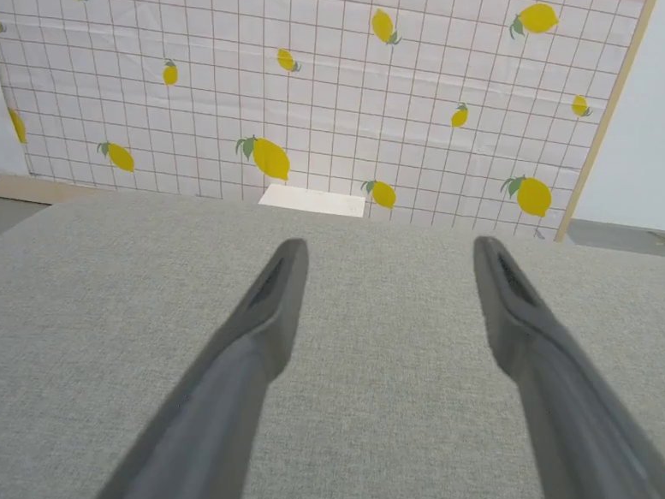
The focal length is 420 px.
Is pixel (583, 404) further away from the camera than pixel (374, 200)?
No
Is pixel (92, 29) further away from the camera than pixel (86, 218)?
Yes
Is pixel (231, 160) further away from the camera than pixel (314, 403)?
Yes
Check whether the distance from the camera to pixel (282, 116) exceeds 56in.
No
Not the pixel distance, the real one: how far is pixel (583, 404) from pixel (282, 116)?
35.5in
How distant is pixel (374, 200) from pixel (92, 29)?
26.8in
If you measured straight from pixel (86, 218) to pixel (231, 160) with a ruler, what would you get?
23.0in
